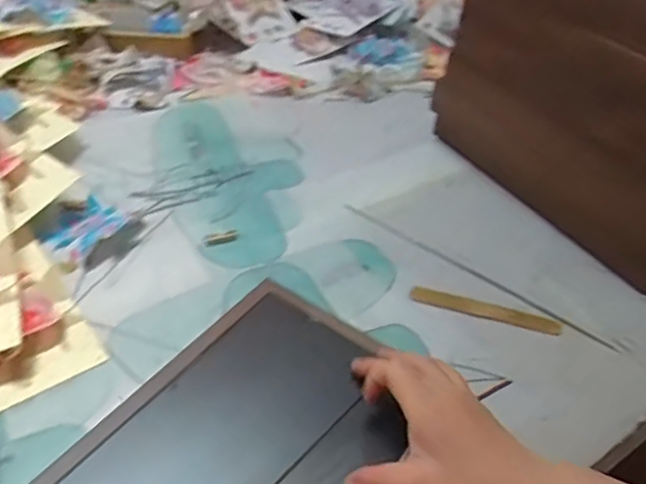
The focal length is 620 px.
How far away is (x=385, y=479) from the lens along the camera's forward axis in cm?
40.2

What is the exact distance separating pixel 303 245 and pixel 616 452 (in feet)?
1.14

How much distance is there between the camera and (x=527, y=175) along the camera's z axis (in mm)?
712

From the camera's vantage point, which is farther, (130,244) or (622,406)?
(130,244)

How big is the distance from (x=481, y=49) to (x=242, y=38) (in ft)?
1.62

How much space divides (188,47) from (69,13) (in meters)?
0.18

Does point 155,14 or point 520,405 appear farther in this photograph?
point 155,14

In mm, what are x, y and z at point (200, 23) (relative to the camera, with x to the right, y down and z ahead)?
(-204, -364, 1031)

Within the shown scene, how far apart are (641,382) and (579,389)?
63mm

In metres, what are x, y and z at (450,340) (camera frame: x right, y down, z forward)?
(0.117, 0.090, 0.570)

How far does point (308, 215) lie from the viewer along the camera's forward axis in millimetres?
703

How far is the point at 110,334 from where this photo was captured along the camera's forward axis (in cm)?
55.7

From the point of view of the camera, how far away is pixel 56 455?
1.550 feet

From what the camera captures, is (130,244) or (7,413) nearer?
(7,413)

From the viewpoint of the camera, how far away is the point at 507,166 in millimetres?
746

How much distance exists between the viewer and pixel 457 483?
0.39m

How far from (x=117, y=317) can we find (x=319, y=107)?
1.454 feet

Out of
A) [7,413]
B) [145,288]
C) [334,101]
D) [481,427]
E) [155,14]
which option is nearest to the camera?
[481,427]

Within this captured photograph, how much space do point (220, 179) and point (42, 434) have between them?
368mm

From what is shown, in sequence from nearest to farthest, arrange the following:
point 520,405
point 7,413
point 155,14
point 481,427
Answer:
point 481,427 → point 7,413 → point 520,405 → point 155,14

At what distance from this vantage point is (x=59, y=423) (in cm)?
48.9

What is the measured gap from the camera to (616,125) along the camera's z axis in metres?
0.56

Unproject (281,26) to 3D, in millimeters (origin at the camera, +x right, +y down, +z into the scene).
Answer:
(-72, -373, 1076)
